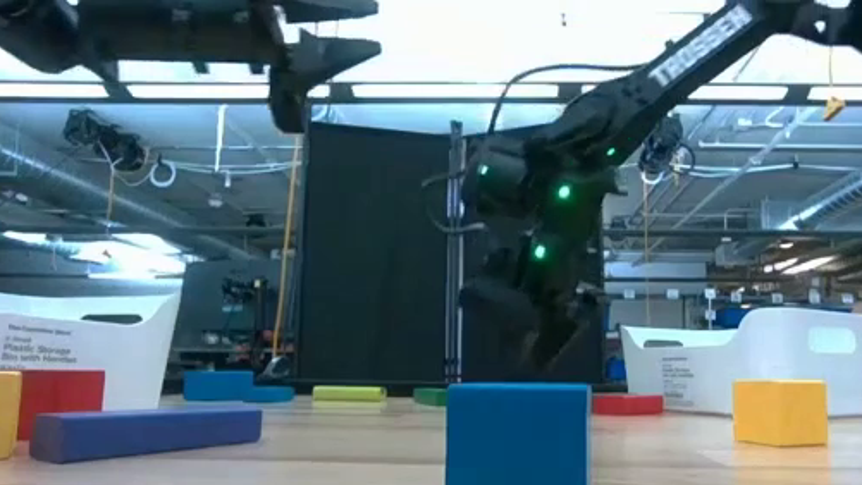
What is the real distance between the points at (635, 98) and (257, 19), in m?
0.32
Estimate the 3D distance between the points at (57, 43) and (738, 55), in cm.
54.6
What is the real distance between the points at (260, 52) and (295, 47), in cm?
3.2
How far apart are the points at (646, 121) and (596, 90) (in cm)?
5.3
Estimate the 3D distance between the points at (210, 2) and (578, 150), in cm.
30.9
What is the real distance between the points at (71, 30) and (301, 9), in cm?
17.5
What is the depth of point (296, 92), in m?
0.48
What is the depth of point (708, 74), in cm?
50.0
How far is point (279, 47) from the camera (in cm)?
46.3
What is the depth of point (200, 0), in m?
0.41
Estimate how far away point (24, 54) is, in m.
0.41
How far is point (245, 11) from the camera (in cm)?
41.6
